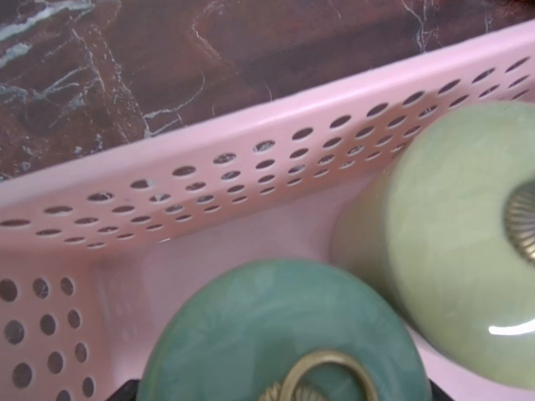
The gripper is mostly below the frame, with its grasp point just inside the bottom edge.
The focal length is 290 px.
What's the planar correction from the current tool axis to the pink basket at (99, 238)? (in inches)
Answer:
3.2 to the left, 0.9 up
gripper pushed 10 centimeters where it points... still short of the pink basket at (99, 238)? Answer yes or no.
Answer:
No.
